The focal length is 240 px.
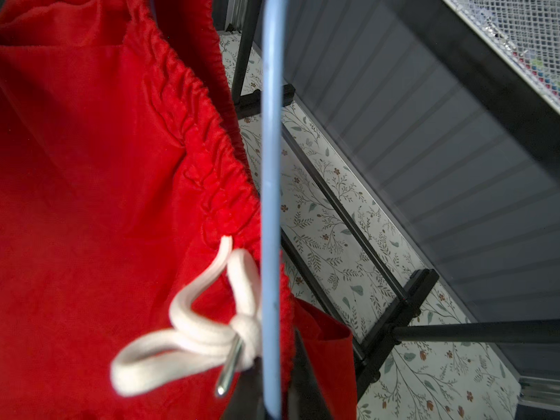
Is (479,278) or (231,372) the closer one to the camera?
(231,372)

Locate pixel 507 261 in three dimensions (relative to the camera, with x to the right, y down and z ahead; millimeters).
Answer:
(467, 98, 485)

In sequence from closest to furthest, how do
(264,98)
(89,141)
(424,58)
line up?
(264,98)
(89,141)
(424,58)

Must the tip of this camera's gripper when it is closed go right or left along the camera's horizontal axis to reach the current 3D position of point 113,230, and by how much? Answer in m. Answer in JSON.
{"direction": "left", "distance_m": 0.105}

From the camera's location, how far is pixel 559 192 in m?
0.39

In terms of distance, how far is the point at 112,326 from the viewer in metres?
0.14

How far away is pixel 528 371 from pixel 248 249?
2.666 feet

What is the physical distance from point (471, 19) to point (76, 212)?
1.467 ft

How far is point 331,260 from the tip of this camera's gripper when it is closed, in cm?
41.1

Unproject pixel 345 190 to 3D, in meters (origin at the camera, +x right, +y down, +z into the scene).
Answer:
(0.163, -0.046, 0.586)

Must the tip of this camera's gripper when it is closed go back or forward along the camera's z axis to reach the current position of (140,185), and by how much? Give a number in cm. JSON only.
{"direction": "forward", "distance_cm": 3.5}

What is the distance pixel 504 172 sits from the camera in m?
0.43

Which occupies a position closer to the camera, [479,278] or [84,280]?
[84,280]

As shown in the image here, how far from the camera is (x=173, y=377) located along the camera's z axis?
0.06 m

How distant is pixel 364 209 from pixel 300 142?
0.23 meters

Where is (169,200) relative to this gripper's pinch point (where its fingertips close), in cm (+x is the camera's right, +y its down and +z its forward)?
(-6.1, -5.4, 3.2)

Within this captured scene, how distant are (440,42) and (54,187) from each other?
22.60 inches

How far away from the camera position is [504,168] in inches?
16.76

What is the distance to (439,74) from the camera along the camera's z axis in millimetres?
439

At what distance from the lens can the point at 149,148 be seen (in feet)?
0.39

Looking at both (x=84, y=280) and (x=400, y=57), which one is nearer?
(x=84, y=280)

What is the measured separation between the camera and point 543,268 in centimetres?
44.5

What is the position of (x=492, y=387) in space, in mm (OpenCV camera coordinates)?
(447, 347, 500)

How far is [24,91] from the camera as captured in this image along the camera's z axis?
133 millimetres

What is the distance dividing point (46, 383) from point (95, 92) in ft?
0.52

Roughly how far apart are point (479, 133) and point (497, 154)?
0.05 metres

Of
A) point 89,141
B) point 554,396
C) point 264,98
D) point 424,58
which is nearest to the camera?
point 264,98
